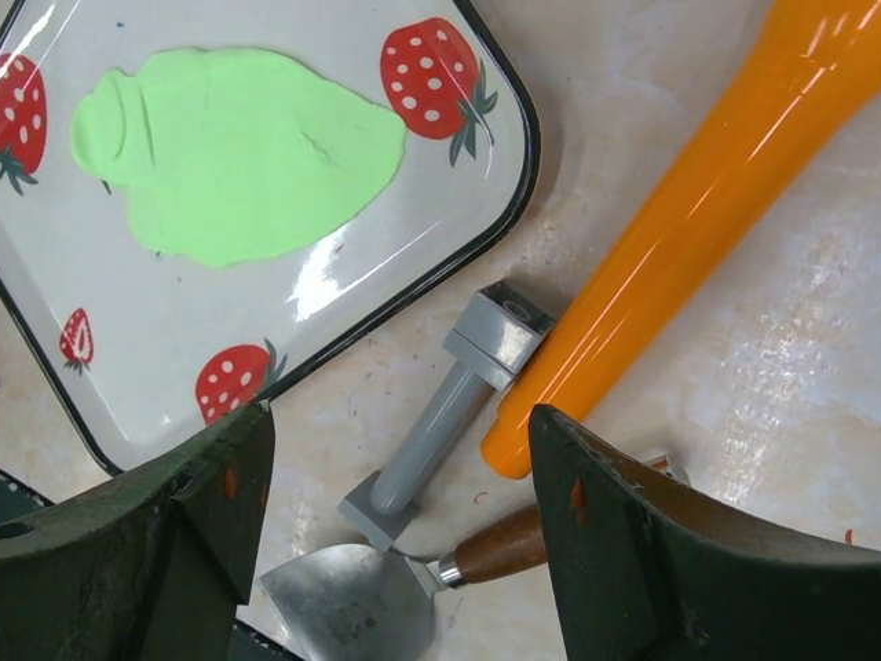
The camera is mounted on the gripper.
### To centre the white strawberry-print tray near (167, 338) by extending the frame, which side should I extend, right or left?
left

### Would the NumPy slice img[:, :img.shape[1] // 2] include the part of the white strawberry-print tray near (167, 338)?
yes

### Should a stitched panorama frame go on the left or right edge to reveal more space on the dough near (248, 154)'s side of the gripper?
left

